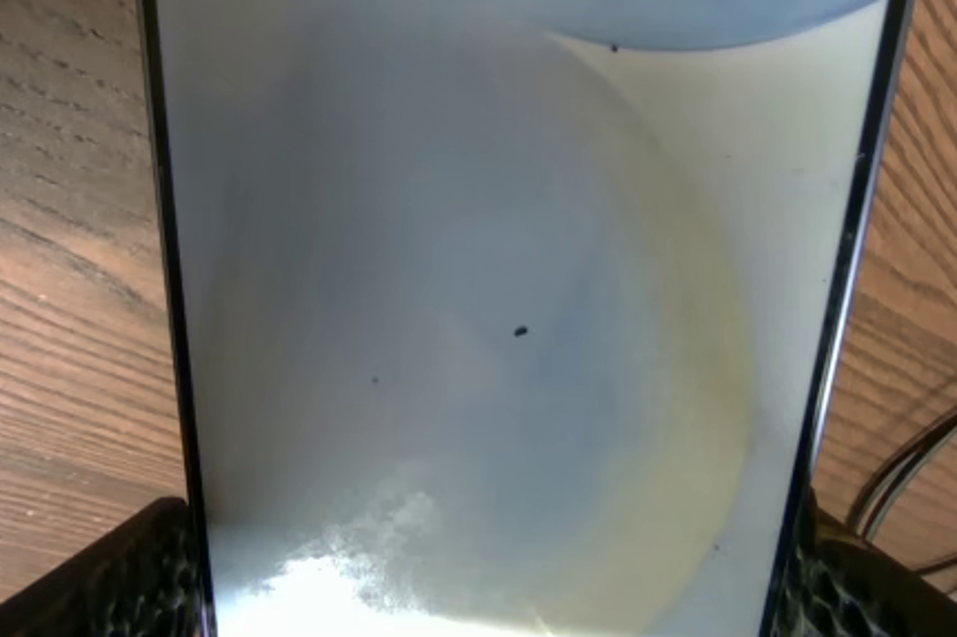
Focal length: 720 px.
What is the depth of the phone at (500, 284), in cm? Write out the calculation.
Actual size ≈ 7.6 cm
Endpoints: (167, 284), (851, 284)
Size in pixels = 851 - 167 = 684 px
Depth = focal length * actual size / size in pixels = 720 * 7.6 / 684 = 8.0 cm
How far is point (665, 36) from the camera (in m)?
0.07
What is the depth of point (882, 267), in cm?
22.2
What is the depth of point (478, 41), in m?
0.07
